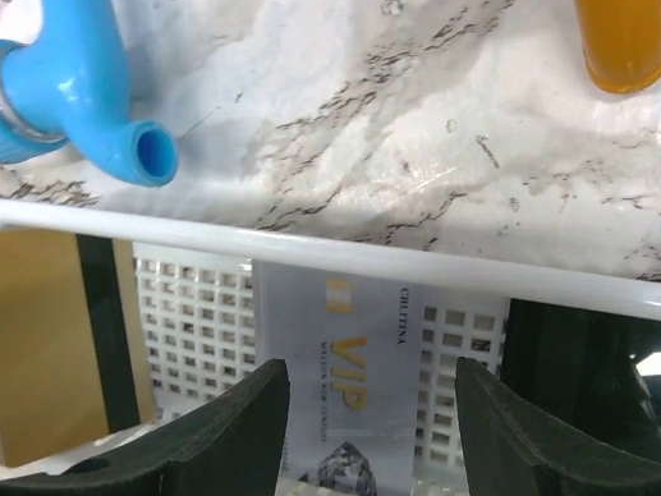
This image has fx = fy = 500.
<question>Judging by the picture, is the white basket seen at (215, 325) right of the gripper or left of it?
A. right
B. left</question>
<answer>B.</answer>
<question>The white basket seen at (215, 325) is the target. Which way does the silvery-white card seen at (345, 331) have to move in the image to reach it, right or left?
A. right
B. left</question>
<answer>B.</answer>
